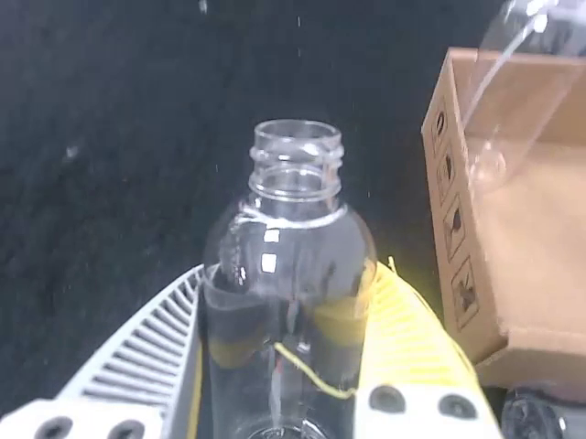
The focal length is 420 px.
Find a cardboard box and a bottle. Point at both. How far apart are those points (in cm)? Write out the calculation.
Cardboard box: pixel (511, 242), depth ≈ 21.7 cm
Bottle: pixel (289, 265), depth ≈ 9.8 cm
Offset in the image plane ≈ 11.7 cm
Depth offset = 21.7 - 9.8 = 11.9 cm
Total distance = sqrt(offset in the image plane^2 + depth offset^2) = sqrt(11.7^2 + 11.9^2) = 16.7 cm
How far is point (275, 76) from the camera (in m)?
0.30
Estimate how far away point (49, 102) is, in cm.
28.4
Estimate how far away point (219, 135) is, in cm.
26.3
